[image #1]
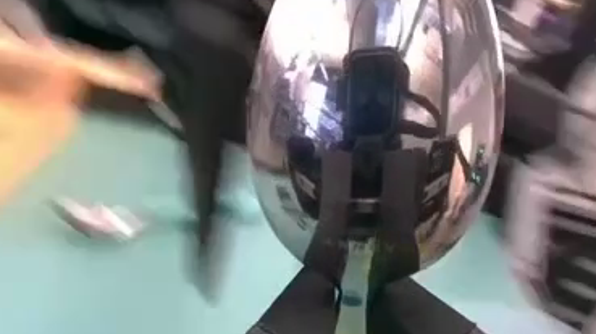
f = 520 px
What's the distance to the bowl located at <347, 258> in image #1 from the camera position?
8.7 centimetres

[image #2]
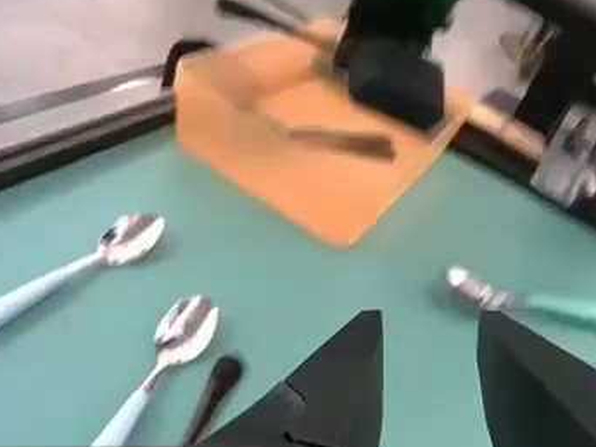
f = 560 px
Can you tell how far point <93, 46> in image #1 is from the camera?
19.8 centimetres

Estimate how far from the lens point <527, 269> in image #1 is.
58.4 centimetres

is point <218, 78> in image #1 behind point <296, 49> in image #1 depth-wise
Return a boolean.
True

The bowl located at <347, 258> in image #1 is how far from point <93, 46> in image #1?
15.3 centimetres

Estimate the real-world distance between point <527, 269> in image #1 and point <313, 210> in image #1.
57.1 centimetres

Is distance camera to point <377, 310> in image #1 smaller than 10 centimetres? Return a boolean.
True

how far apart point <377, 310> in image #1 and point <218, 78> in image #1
9.9 centimetres

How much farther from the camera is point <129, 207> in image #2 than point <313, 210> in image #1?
31.2 centimetres

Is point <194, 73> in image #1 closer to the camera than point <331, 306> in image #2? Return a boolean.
True

